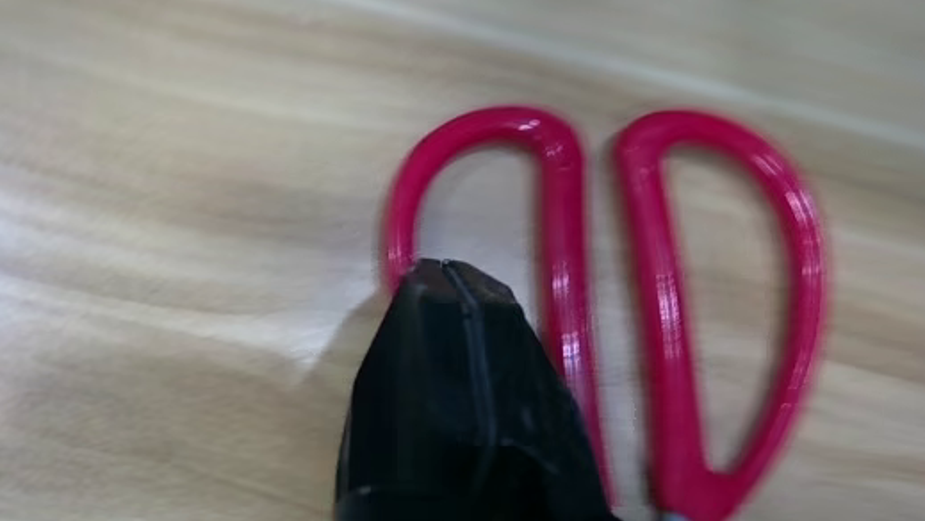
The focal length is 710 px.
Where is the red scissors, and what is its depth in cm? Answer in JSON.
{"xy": [697, 496], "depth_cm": 12.6}
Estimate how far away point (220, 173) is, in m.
0.146
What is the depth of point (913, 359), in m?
0.140
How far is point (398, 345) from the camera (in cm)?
9.7
